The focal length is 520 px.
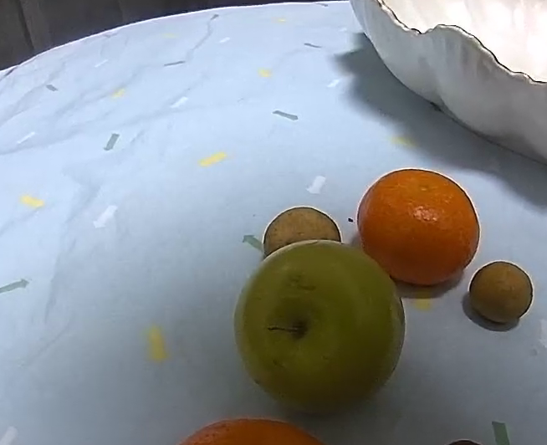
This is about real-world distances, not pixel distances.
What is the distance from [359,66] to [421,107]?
0.221 ft

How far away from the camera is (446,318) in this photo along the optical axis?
0.174m

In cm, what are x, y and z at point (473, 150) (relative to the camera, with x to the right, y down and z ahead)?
(10.7, -4.2, 26.2)

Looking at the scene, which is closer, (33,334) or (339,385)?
(339,385)

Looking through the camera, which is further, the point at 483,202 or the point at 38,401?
the point at 483,202

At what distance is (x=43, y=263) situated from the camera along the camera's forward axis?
0.200 meters

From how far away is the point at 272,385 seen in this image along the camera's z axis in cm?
12.9

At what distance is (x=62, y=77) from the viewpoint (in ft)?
1.175

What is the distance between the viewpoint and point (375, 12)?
249 millimetres

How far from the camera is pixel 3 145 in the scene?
28.1 centimetres

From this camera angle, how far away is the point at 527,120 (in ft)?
0.707

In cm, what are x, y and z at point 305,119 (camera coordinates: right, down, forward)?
(1.8, -5.9, 28.6)

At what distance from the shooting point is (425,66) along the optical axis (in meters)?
0.242

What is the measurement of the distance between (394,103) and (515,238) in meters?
0.127

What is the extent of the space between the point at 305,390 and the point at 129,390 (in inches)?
2.42

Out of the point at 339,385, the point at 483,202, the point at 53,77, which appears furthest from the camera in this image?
the point at 53,77

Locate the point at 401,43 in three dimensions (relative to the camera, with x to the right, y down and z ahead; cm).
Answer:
(6.5, -9.4, 24.7)

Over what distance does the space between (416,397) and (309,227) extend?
0.070 m

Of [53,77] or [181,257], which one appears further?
[53,77]

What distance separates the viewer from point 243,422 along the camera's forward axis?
109 mm

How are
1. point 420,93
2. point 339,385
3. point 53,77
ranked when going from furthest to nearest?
point 53,77
point 420,93
point 339,385

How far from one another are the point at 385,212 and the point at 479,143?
126 millimetres

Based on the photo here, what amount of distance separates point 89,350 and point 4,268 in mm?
67
